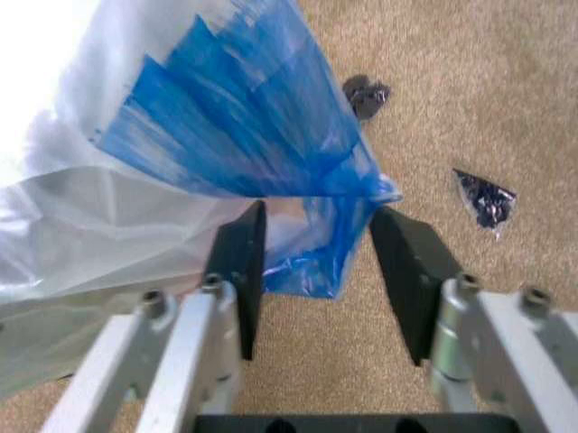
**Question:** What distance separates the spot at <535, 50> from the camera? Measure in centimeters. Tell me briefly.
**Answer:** Depth: 32.8 cm.

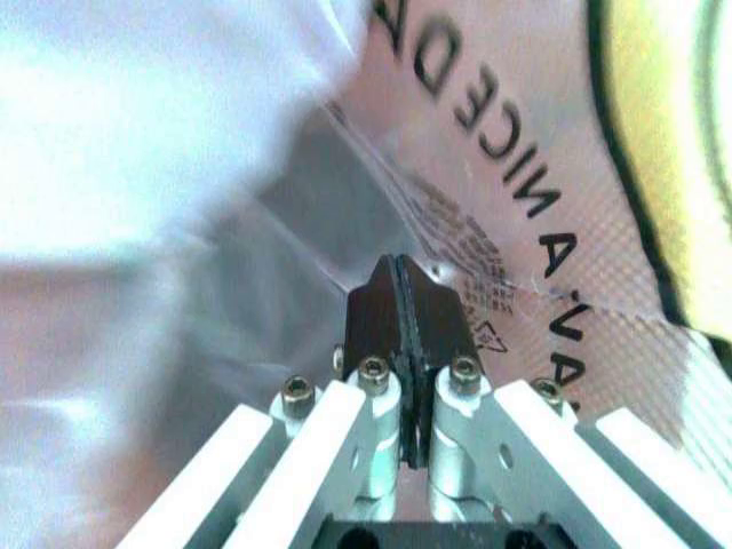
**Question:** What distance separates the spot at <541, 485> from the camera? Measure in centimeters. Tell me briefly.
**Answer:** Depth: 6.5 cm.

